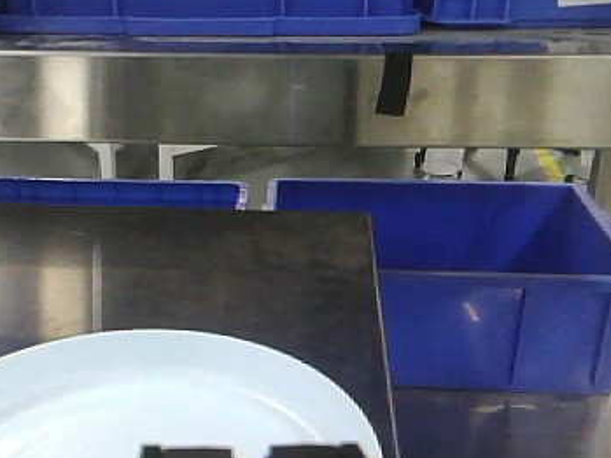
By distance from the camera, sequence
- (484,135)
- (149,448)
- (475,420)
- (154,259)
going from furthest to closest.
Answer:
1. (475,420)
2. (484,135)
3. (154,259)
4. (149,448)

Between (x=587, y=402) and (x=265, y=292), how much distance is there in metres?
0.610

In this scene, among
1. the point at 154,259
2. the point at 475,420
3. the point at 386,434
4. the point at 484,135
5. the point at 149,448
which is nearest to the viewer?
the point at 149,448

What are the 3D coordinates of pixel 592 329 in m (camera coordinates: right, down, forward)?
(0.298, 0.106, 0.927)

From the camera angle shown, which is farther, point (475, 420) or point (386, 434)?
point (475, 420)

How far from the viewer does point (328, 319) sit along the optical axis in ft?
1.440

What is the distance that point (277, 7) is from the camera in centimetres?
70.0

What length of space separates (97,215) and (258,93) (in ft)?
0.433

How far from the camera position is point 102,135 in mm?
556

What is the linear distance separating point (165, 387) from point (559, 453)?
718mm

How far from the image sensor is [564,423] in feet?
3.205

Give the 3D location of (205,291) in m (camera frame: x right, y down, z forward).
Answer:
(-0.054, 0.034, 0.467)

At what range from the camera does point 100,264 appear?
49.4 centimetres

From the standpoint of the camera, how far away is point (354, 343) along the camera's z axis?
1.366 ft

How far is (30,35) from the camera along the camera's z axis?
2.251ft

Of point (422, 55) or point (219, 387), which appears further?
point (422, 55)

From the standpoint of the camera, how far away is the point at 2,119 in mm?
549

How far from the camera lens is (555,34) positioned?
0.681 metres

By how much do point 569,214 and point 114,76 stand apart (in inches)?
26.50

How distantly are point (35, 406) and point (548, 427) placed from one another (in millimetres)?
755

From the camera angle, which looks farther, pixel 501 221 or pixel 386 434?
pixel 501 221

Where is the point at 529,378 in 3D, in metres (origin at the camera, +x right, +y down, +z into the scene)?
(0.251, 0.169, 0.990)

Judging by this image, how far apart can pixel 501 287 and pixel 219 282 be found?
1.771 ft
